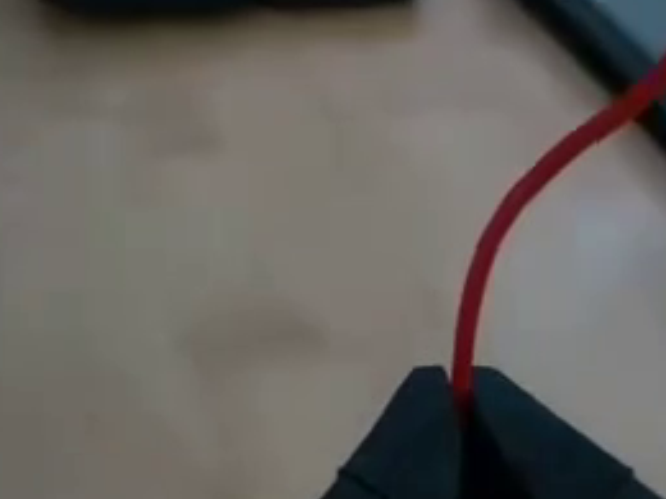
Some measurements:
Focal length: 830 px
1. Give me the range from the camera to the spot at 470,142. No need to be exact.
34 centimeters
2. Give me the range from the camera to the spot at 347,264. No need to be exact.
28 centimeters
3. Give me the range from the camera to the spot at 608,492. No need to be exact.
7 centimeters
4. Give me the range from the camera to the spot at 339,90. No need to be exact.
35 centimeters
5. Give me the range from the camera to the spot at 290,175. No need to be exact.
31 centimeters
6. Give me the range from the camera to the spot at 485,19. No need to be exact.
40 centimeters
